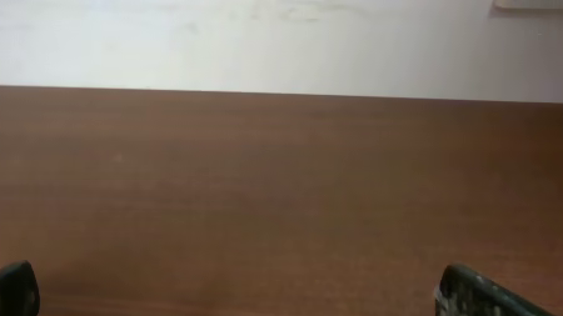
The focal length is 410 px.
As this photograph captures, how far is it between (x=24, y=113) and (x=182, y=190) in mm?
287

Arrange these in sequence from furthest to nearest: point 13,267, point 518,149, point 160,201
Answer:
point 518,149
point 160,201
point 13,267

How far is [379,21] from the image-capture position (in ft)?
1.900

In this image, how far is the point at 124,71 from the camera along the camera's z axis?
1.928ft

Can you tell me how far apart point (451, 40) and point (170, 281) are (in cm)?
51.1

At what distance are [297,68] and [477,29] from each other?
0.256 metres

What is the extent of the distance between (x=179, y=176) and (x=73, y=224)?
11.5cm

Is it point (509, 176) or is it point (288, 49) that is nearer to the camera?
point (509, 176)

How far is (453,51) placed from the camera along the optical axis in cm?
61.0

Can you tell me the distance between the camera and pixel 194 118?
53.7cm

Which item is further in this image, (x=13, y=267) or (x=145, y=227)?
(x=145, y=227)

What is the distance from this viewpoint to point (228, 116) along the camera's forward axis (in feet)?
1.798

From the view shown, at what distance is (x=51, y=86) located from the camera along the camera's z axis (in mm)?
589

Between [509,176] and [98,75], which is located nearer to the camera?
[509,176]

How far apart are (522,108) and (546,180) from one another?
8.16 inches

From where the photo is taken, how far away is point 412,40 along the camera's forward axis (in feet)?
1.959

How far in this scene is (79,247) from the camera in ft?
1.060

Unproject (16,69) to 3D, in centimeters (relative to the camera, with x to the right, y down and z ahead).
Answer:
(-40.2, -13.5, 57.2)

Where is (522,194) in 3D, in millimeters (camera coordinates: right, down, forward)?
(246, 37, 445)

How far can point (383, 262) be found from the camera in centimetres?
34.4

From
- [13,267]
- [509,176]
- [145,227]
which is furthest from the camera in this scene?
[509,176]

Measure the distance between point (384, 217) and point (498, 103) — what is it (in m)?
0.373

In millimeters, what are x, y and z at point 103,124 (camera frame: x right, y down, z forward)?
(-232, -44, 505)
